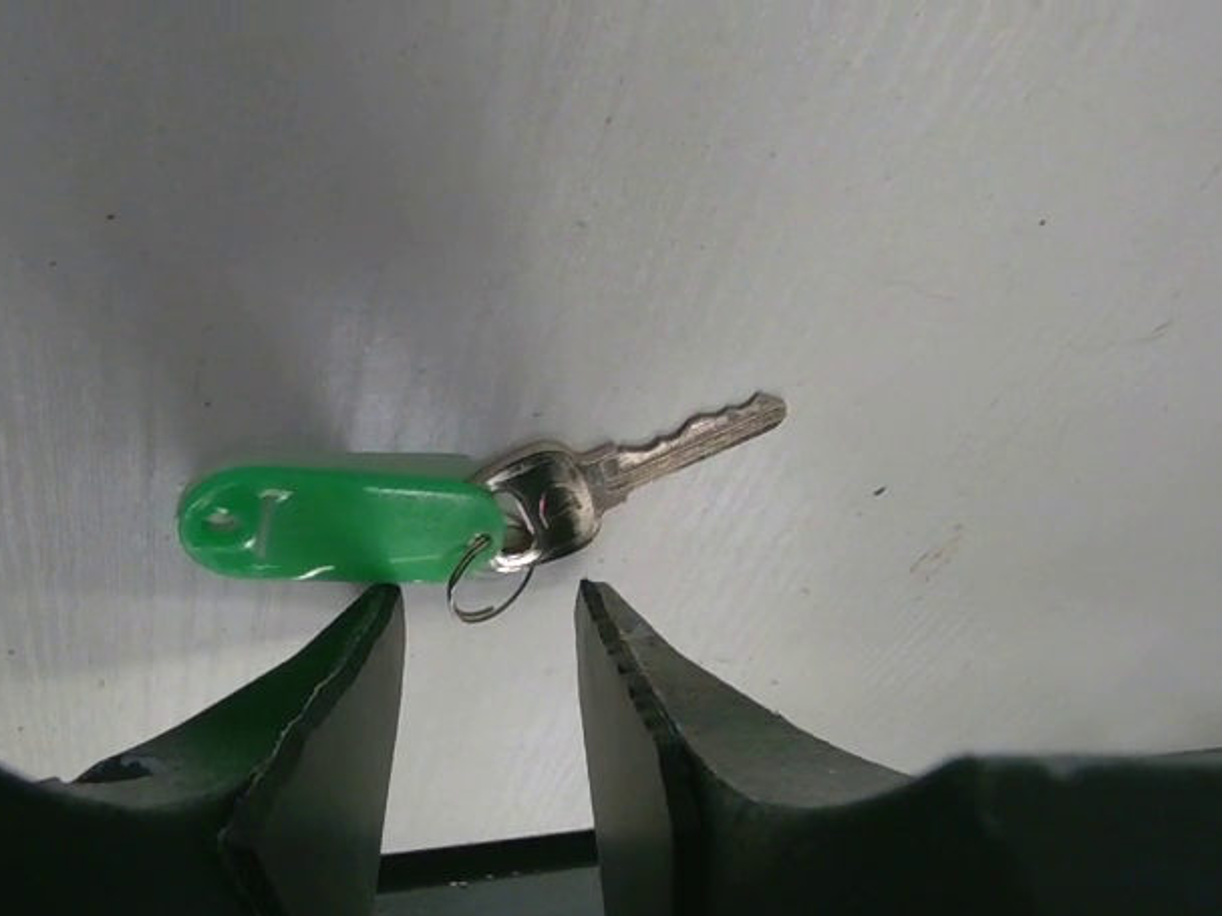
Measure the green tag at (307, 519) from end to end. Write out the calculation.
True size ≈ 4.7 cm
Opposite edges: (180, 519), (502, 519)
Apparent size = 502 − 180 = 322 px
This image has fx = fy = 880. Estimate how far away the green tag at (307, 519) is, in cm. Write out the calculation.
Distance = focal length × true size ÷ apparent size = 880 × 4.7 ÷ 322 = 12.8 cm
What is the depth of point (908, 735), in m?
0.248
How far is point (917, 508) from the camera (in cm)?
16.5
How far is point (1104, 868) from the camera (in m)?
0.031
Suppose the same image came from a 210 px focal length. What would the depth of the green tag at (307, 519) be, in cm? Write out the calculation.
Distance = focal length × true size ÷ apparent size = 210 × 4.7 ÷ 322 = 3.1 cm
